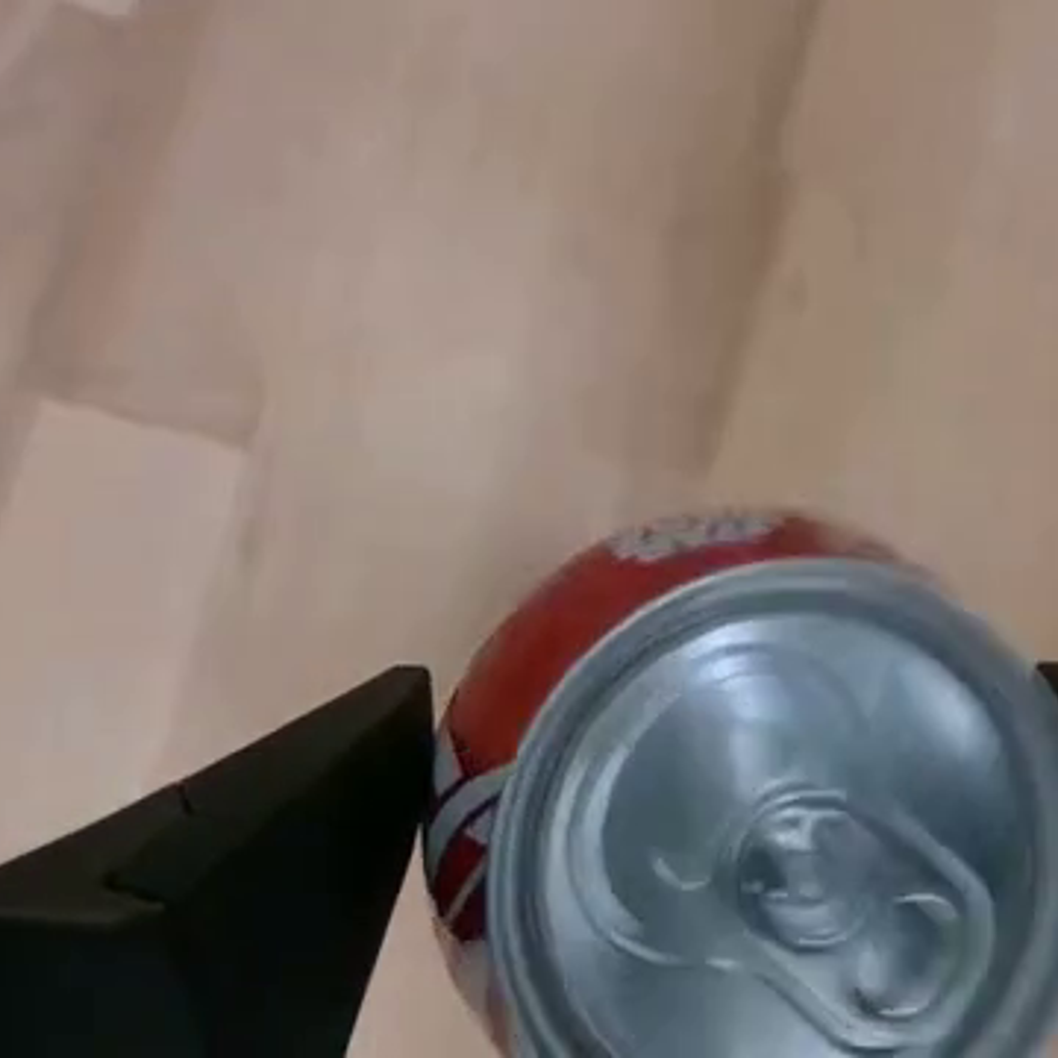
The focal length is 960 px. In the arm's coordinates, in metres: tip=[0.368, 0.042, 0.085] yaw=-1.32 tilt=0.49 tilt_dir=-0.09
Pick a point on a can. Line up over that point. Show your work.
Can: at (759, 839)
Spot straight below the gripper: (747, 697)
Offset right in the picture ≈ -0.006 m
Offset up in the picture ≈ -0.011 m
Picture right, in the arm's axes = (cos(yaw), sin(yaw)) = (cos(-1.32), sin(-1.32)) = (0.248, -0.969)
Picture up, in the arm's axes = (-sin(yaw), cos(yaw)) = (0.969, 0.248)
Move = offset right · picture right + offset up · picture up = -0.006 · (0.248, -0.969) + (-0.011) · (0.969, 0.248) = (-0.012, 0.003) m
New position = tip + move = (0.368, 0.042) + (-0.012, 0.003) = (0.356, 0.045) m
Distance to move = √((-0.012)² + 0.003²) = 0.012 m
Lined up before moving (within 0.02 m)? 0.012 < 0.02, so yes
